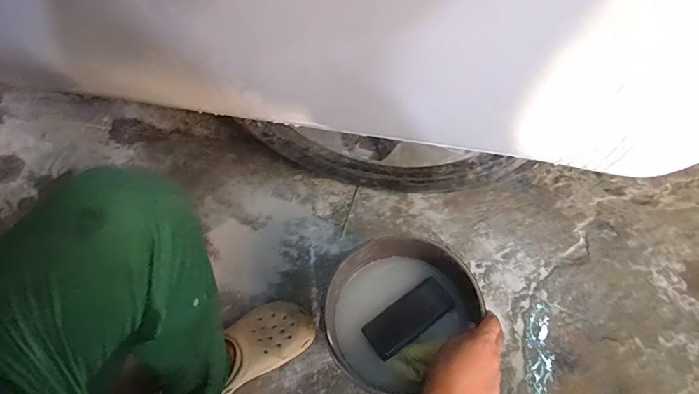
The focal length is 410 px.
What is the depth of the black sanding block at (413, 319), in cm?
63.3
